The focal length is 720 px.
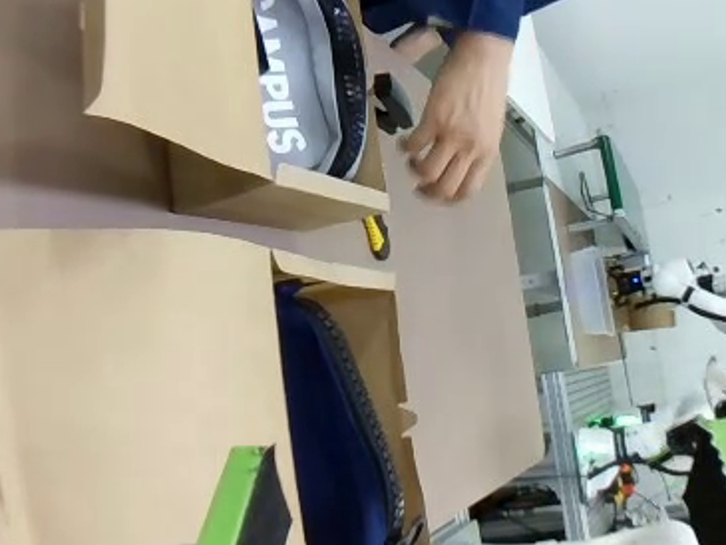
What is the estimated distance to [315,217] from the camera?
592mm

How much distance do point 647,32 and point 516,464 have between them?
256.9 centimetres

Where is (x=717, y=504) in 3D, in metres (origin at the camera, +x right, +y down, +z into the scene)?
(0.063, 0.043, 0.115)

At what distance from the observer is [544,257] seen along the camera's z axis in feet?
7.527

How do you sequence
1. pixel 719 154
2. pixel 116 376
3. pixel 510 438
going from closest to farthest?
pixel 116 376, pixel 510 438, pixel 719 154

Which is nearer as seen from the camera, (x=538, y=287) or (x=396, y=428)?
(x=396, y=428)

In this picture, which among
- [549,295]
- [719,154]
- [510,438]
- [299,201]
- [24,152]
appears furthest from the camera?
[719,154]

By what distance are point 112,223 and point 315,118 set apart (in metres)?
0.209

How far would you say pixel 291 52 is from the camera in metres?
0.572

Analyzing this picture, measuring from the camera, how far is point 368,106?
0.625m

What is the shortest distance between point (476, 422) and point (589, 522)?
1.450m

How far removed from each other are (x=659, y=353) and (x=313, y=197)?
3039mm

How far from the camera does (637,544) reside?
0.955 meters

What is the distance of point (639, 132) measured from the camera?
3457mm

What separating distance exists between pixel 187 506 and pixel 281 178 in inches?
8.55

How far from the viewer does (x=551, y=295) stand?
222.9 centimetres

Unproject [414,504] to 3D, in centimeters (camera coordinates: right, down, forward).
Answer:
(4.0, 19.3, 58.0)

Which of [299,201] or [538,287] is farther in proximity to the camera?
[538,287]

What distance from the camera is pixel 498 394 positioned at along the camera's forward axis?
1.040 metres

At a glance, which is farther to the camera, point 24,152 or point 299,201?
point 299,201

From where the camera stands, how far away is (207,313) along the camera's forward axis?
15.20 inches

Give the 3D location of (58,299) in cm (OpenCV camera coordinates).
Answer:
(-14.1, 1.2, 31.4)

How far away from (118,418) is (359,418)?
0.181 metres
